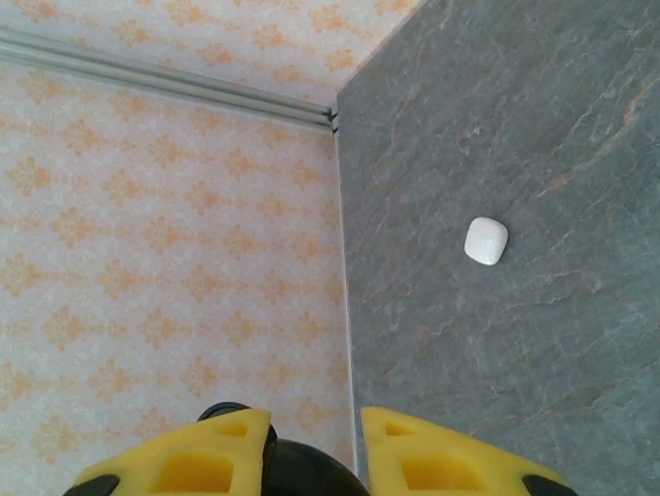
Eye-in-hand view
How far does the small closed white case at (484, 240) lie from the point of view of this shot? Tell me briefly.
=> Depth: 46.7 cm.
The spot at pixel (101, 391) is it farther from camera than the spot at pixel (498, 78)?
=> Yes.
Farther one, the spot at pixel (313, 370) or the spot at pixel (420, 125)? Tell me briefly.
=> My answer is the spot at pixel (313, 370).
